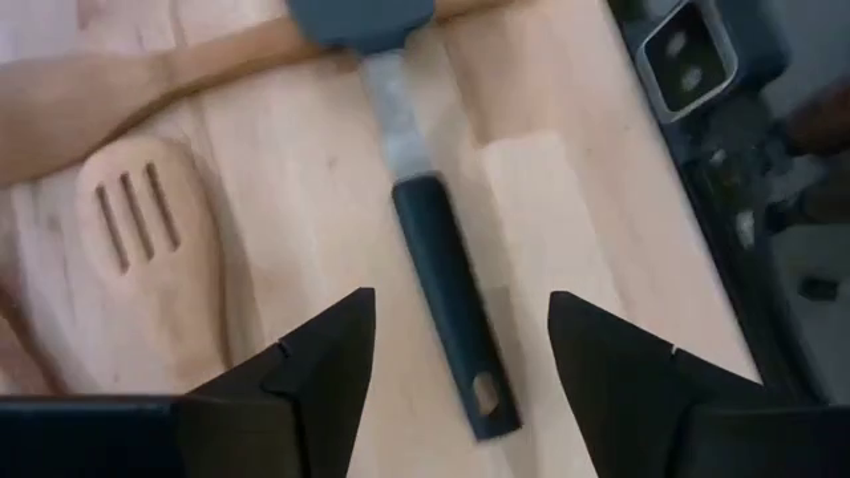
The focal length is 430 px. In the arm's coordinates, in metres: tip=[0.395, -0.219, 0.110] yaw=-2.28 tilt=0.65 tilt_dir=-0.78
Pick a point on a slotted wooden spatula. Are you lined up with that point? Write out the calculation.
Slotted wooden spatula: pixel (146, 252)
Going straight down, the gripper lands at: (441, 340)
Offset right in the image ≈ -0.134 m
Offset up in the image ≈ 0.038 m
Image right, in the arm's axes = (cos(yaw), sin(yaw)) = (cos(-2.28), sin(-2.28)) = (-0.651, -0.759)
Image up, in the arm's axes = (-sin(yaw), cos(yaw)) = (0.759, -0.651)
Move = offset right × image right + offset up × image up = -0.134 × (-0.651, -0.759) + 0.038 × (0.759, -0.651) = (0.116, 0.077) m
Target = tip + move = (0.395, -0.219) + (0.116, 0.077) = (0.511, -0.142) m
Distance to move = √(0.116² + 0.077²) = 0.139 m
Lined up (within 0.02 m)? 0.139 ≥ 0.02, so no
